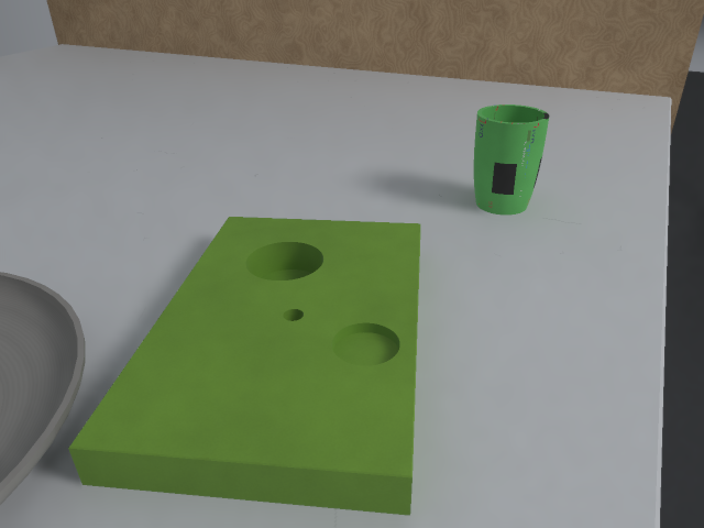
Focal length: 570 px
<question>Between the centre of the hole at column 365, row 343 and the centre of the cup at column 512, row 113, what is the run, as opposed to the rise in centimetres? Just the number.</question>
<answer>23</answer>
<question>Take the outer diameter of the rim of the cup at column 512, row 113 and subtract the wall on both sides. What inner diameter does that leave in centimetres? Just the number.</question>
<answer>4</answer>
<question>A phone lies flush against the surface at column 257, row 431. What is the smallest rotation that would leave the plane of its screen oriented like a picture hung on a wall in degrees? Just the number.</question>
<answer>90</answer>
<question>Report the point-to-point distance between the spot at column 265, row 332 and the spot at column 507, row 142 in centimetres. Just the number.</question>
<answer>23</answer>
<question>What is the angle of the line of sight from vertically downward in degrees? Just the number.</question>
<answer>59</answer>
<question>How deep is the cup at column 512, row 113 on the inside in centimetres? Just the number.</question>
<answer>6</answer>
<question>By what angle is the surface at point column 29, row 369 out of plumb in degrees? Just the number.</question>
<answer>73</answer>
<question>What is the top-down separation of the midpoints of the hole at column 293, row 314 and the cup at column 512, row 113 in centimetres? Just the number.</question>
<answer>23</answer>
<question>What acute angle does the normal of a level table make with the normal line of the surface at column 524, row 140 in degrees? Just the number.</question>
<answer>89</answer>
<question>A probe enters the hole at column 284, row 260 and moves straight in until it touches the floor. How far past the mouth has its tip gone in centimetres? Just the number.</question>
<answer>2</answer>
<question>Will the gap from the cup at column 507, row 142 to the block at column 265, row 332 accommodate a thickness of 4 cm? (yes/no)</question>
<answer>yes</answer>
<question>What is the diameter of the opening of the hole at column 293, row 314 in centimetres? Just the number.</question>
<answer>1</answer>
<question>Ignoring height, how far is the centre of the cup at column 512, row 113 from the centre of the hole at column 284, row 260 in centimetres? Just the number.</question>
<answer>20</answer>
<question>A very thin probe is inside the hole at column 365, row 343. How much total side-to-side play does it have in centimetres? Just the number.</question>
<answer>3</answer>
